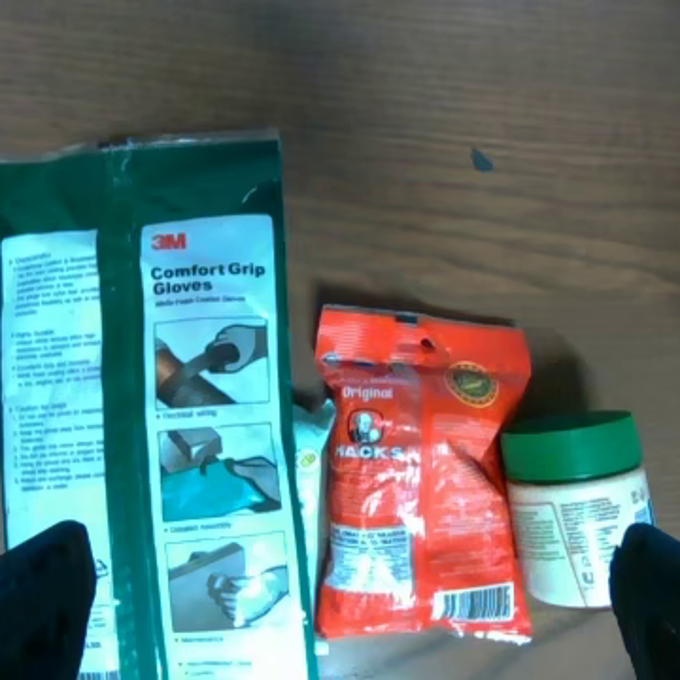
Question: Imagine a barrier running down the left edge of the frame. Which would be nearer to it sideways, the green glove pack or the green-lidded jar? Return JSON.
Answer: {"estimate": "the green glove pack"}

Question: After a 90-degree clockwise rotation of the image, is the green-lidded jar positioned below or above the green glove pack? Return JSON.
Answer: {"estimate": "below"}

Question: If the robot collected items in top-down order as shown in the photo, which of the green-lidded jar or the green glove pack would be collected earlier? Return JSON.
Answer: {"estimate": "the green glove pack"}

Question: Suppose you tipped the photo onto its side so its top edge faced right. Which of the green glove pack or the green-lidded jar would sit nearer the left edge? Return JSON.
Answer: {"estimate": "the green-lidded jar"}

